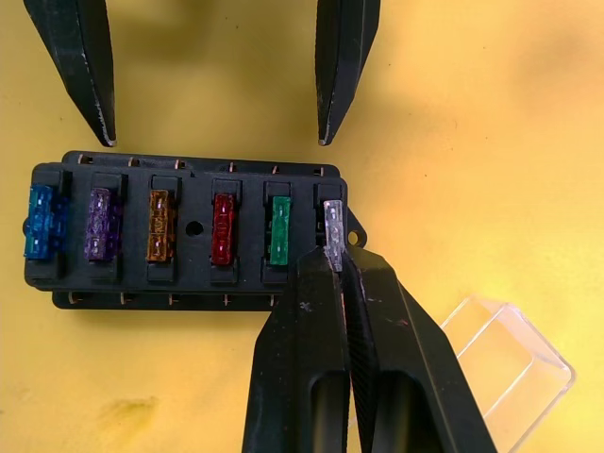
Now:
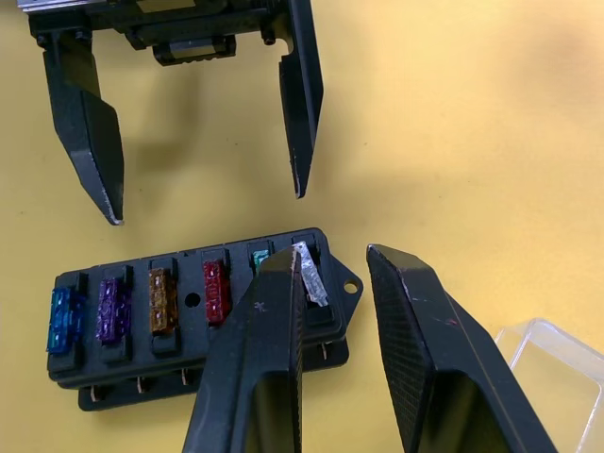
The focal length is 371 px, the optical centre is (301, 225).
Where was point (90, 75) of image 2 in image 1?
out of view
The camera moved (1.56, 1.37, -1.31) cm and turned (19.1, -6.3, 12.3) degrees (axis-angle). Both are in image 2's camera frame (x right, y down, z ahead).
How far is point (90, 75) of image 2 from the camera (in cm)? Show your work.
Same point in image 1: out of view, so can't triangulate
Depth ≈ 14.8 cm
